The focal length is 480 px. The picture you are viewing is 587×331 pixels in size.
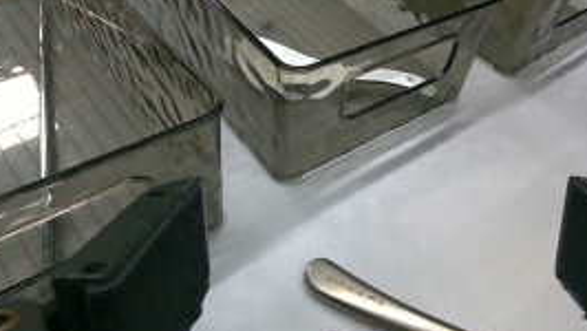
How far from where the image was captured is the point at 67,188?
0.162 meters

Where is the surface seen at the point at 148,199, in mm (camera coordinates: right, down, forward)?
(-26, 6, 91)

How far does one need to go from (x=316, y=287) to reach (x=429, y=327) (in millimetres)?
53

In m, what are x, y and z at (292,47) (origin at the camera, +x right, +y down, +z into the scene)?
(0.000, -0.083, 0.339)

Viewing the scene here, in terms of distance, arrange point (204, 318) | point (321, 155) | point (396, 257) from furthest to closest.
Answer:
1. point (321, 155)
2. point (396, 257)
3. point (204, 318)

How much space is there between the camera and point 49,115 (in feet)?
0.918

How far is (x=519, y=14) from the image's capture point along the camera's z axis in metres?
0.314

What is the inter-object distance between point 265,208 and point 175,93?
0.236ft

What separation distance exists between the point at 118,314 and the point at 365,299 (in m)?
0.161

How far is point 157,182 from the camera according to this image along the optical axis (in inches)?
7.42

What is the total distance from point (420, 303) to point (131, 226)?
170 mm

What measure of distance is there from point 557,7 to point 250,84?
0.225 meters

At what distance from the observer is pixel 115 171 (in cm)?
17.0

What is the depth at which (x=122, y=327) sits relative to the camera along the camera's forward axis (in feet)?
0.221

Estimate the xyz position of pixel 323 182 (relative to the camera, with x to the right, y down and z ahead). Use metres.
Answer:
(0.017, 0.009, 0.263)

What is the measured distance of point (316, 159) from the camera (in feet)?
0.850

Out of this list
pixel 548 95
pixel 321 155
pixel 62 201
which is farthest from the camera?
pixel 548 95

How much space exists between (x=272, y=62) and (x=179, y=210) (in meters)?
0.133

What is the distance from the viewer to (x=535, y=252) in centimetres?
23.9

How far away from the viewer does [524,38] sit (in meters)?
0.320

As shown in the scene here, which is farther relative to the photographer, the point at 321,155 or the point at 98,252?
the point at 321,155

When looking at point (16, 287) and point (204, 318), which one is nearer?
point (16, 287)
